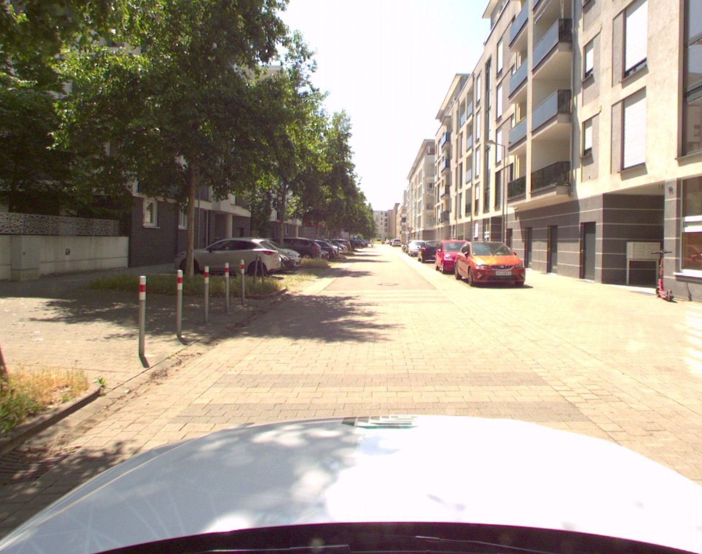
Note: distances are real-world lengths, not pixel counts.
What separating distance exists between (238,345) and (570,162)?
15921mm

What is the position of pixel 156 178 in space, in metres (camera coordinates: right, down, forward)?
(-5.04, -2.55, 12.32)

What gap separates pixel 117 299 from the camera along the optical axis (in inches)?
434

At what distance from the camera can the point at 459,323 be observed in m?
8.53

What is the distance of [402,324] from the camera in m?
8.62

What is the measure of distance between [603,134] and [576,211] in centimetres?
321

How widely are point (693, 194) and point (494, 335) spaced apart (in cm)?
830

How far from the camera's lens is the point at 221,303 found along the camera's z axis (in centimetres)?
1113

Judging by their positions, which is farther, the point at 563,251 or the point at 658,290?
the point at 563,251

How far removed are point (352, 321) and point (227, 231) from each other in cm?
2641

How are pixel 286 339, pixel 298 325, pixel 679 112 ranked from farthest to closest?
1. pixel 679 112
2. pixel 298 325
3. pixel 286 339

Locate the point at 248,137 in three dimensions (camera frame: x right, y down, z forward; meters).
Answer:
(-2.65, -3.61, 12.11)

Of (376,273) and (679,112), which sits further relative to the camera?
(376,273)

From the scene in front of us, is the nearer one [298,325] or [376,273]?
[298,325]

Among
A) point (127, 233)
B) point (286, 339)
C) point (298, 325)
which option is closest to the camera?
point (286, 339)

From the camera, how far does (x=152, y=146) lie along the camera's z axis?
1104cm

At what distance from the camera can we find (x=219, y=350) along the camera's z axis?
6.85 metres

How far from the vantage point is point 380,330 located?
8.01 metres

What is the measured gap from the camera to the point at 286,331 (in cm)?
812

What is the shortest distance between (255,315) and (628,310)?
781 centimetres

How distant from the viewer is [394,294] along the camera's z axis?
43.3 ft

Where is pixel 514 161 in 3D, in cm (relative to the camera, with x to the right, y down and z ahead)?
(926, -642, 2552)

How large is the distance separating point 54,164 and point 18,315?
28.6 ft
